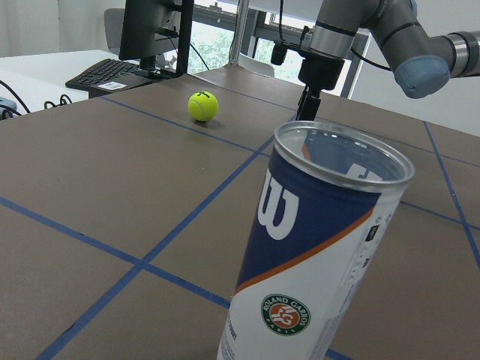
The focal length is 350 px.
Prompt: Does the yellow-green felt tennis ball measure wider than 30 millimeters across? Return JSON.
Response: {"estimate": true}

Prompt: Distance of the yellow-green felt tennis ball from the lens in millimeters? Return JSON.
Response: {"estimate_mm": 763}

